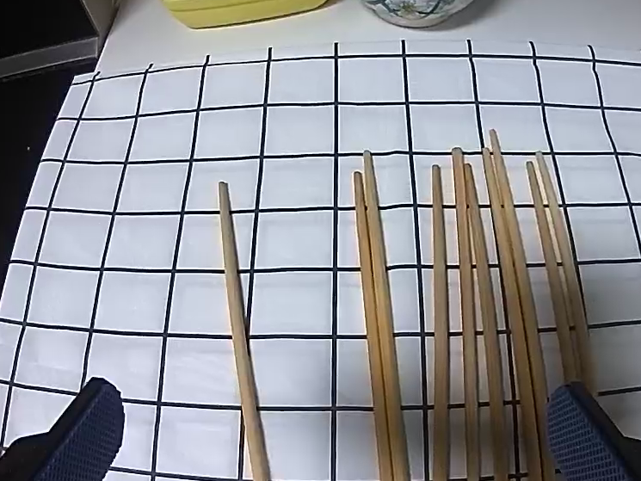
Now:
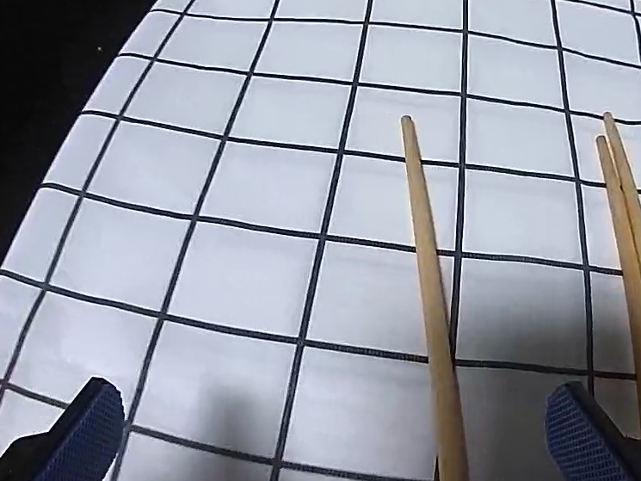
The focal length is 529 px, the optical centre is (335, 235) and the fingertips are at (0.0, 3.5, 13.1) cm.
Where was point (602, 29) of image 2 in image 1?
[374, 77]
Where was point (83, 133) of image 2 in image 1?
[28, 222]
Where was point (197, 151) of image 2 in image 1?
[98, 225]
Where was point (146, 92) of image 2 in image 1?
[63, 188]
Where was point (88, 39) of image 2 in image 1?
[19, 140]
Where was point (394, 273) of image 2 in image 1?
[215, 288]
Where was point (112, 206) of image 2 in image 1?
[54, 268]
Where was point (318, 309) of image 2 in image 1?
[173, 314]
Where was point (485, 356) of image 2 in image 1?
[267, 332]
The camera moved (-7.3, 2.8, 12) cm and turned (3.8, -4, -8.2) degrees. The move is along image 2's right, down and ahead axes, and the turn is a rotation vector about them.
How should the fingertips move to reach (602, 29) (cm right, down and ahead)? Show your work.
Match in image 1: (374, 77)
Lens distortion: too large to triangulate
Depth ≈ 23.2 cm
Right of the camera ≈ 13.7 cm
Down from the camera ≈ -10.6 cm
From the fingertips = (right, down, depth) - fingertips = (13.7, -10.6, 23.2) - (0.0, 3.5, 13.1) = (13.7, -14.1, 10.1) cm
Would closing now pinch that exact spot? no
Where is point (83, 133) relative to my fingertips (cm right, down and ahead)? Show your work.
Match in image 1: (28, 222)
Lens distortion: large, but it mostly cancels out here
With the camera's turn undone = (28, 222) rotated by (-3.8, 4, 8.2) degrees = (78, 217)
Disparity in y = 217 - 133 = 84 px
Pixels from centre = 217 - 235 = -18 px
Depth = (focal length * move down - pixels from centre * move ahead) / disparity = (529 * 2.8 - (-18) * 12) / 84 = (1481.2 - (-216)) / 84 = 1697.2 / 84 = 20.2 cm
Right of the camera ≈ -10.7 cm
Down from the camera ≈ -4.3 cm
From the fingertips = (right, down, depth) - fingertips = (-10.7, -4.3, 20.2) - (0.0, 3.5, 13.1) = (-10.7, -7.8, 7.1) cm
Would closing now pinch that exact spot? no
